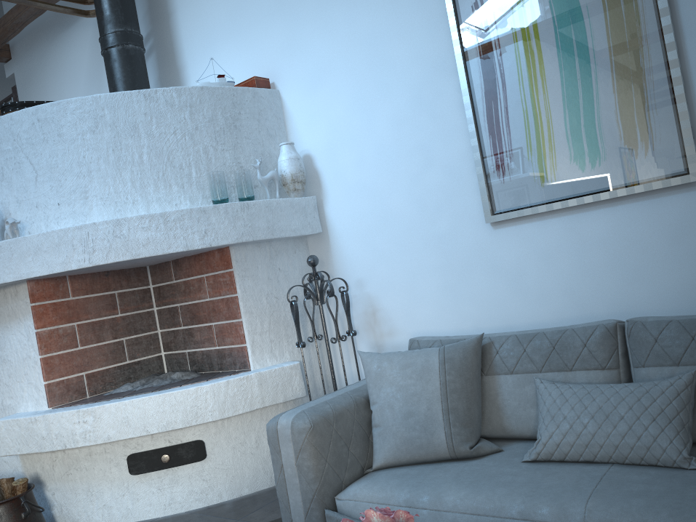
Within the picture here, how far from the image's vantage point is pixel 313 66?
3.85m

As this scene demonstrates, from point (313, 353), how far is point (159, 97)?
173 cm

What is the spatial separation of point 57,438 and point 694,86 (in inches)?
135

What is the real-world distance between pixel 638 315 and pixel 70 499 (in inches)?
120

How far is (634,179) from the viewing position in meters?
2.79

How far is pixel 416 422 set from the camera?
8.05 feet

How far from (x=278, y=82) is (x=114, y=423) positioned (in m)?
2.22

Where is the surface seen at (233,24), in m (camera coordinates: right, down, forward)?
(-0.75, -1.55, 4.22)

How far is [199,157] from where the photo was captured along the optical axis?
12.0ft

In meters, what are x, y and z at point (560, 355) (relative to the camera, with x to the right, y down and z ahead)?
(0.80, 0.35, 2.43)

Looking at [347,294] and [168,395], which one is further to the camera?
[347,294]

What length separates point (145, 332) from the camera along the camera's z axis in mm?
4011

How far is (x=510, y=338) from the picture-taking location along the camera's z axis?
2598 millimetres

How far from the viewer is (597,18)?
2824mm

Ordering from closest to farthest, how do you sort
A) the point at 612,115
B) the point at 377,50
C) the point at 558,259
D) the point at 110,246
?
the point at 612,115
the point at 558,259
the point at 110,246
the point at 377,50

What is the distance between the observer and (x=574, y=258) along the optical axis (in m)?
3.02

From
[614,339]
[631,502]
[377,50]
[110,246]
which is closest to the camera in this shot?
[631,502]

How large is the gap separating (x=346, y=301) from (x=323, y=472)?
133cm

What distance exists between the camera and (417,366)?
256cm

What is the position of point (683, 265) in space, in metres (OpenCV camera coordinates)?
(1.42, 0.02, 2.74)

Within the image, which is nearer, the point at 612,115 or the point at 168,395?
the point at 612,115

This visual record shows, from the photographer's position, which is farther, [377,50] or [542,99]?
[377,50]

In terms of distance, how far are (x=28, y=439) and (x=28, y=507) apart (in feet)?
1.22
